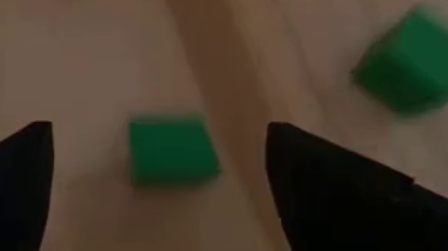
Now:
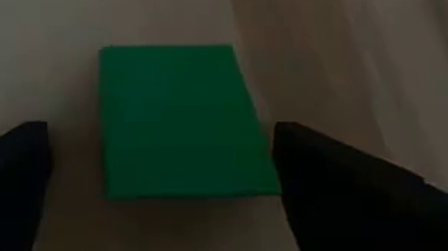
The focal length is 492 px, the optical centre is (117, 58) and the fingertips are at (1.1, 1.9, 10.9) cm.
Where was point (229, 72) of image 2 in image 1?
[199, 130]
